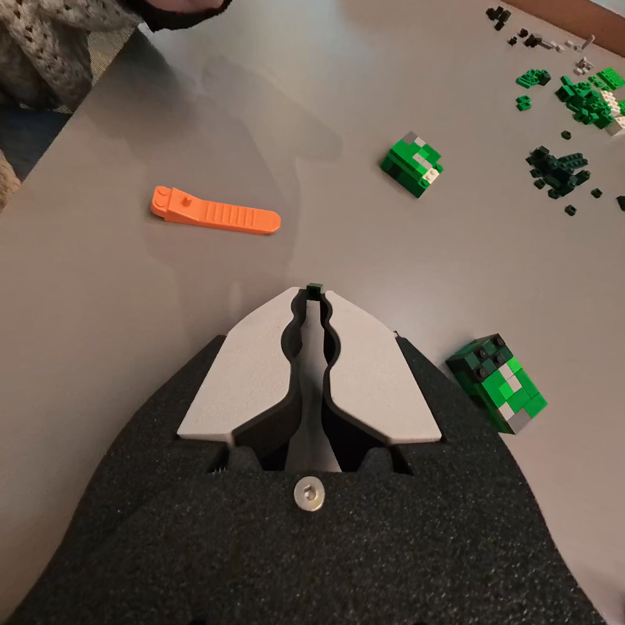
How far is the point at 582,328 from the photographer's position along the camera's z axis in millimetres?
202

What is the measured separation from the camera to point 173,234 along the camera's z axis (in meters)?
0.155

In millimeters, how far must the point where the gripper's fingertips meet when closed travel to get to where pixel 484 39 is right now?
411

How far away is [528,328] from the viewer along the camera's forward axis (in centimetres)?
19.1

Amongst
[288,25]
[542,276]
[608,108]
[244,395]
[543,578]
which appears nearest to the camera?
[543,578]

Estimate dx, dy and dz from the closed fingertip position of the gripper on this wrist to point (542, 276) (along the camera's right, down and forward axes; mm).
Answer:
(184, -19, 67)

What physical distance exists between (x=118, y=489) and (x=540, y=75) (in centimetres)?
50.2

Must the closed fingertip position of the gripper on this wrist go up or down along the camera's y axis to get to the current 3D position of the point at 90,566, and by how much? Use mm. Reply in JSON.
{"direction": "down", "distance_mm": 49}

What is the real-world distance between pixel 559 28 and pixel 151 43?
1.768ft

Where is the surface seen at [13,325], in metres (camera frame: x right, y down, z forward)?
(-0.141, 0.006, 0.124)

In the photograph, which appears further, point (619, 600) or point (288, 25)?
point (288, 25)

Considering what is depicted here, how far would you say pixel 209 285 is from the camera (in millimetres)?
150

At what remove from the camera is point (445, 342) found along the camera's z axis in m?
0.172

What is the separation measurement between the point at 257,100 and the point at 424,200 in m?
0.152

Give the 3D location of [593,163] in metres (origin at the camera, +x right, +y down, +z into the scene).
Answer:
(0.299, -0.158, 0.279)

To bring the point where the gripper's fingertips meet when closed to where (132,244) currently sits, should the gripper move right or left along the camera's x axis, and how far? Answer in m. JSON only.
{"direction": "left", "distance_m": 0.102}

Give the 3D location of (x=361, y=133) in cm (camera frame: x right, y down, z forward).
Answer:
(4.1, -14.8, 21.7)

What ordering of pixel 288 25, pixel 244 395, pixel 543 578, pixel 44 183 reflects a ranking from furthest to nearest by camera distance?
pixel 288 25 > pixel 44 183 > pixel 244 395 > pixel 543 578

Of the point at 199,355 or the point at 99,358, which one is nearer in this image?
the point at 199,355

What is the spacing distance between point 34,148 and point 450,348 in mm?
362

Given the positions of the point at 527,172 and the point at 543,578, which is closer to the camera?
the point at 543,578

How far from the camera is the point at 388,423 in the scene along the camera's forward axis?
66mm

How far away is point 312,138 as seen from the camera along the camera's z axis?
20.3cm

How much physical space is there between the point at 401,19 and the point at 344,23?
0.078 metres

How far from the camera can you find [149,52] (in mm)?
194

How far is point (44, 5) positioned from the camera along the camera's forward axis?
16.2cm

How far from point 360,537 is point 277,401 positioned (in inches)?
1.36
